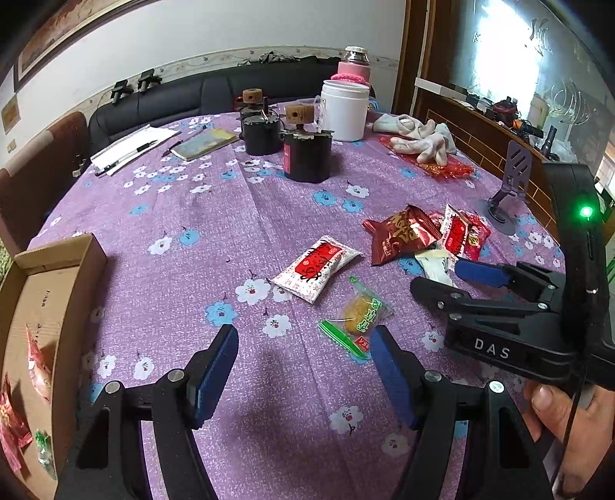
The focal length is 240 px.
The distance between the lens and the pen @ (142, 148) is 14.2in.
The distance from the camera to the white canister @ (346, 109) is 12.8in.
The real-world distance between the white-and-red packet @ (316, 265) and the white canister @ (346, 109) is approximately 11.9in.
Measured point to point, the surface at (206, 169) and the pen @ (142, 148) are 9.2in apart.
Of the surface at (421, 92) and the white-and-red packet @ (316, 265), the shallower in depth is the white-and-red packet @ (316, 265).
